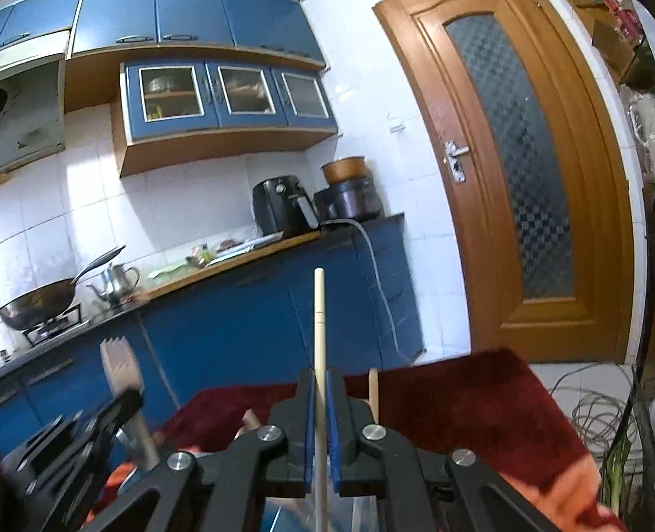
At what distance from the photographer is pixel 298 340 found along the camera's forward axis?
0.959 meters

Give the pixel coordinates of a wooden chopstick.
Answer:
(318, 314)

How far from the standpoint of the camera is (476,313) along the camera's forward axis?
1.230m

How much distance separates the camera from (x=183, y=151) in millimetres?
1080

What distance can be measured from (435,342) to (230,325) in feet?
3.865

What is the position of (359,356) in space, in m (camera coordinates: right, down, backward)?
(0.138, 0.377, -1.175)

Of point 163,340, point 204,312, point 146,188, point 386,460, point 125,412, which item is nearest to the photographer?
point 386,460

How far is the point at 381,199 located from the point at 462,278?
0.580 meters

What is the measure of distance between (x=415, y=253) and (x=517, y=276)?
550 mm

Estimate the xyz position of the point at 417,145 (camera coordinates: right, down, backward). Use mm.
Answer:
(433, -593, -1286)

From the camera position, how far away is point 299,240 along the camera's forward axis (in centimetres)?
95.2

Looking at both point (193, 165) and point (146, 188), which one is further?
point (193, 165)

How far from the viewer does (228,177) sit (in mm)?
1376

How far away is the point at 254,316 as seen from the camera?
84.8cm

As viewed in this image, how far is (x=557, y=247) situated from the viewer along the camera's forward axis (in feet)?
3.071

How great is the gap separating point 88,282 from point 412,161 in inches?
60.02

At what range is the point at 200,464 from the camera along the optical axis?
2.43 inches

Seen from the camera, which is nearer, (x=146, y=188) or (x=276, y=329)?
(x=276, y=329)
